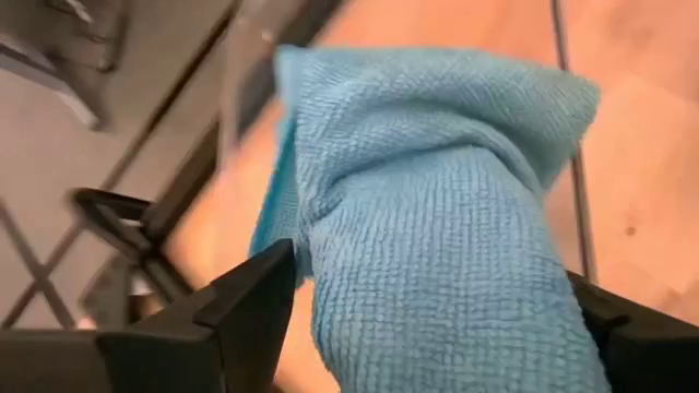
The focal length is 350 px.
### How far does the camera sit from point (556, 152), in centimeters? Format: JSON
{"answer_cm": 10.0}

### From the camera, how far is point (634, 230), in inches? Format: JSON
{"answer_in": 8.2}

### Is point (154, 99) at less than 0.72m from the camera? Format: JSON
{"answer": false}

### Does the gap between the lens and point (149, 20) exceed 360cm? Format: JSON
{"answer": false}

